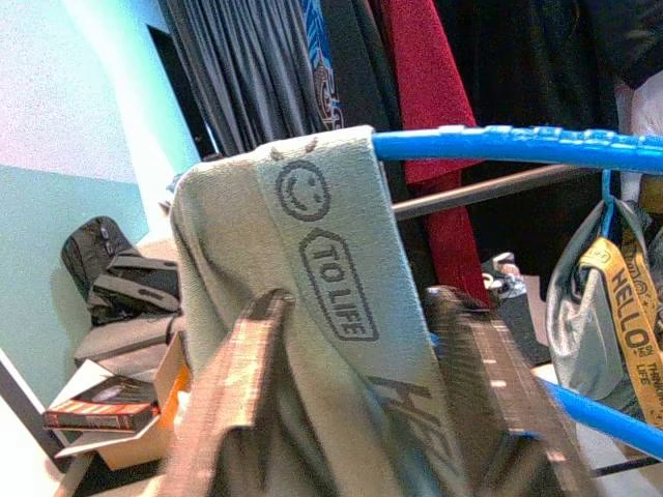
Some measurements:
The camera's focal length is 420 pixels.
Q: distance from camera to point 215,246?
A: The camera's distance to point 215,246 comes out to 111 millimetres.
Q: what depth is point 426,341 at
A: The z-distance from the camera to point 426,341 is 95 millimetres.
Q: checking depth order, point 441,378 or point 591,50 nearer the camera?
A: Between point 441,378 and point 591,50, the one closer to the camera is point 441,378.
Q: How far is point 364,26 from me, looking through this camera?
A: The photo places point 364,26 at a depth of 443 millimetres.
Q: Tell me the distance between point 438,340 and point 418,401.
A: A straight line from point 438,340 to point 418,401 would be 16 millimetres long.
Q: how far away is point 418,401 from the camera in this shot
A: The camera sees point 418,401 at a depth of 99 millimetres.
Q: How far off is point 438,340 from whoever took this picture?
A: The photo places point 438,340 at a depth of 97 millimetres.
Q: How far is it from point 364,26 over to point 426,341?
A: The vector from point 364,26 to point 426,341 has a length of 432 millimetres.
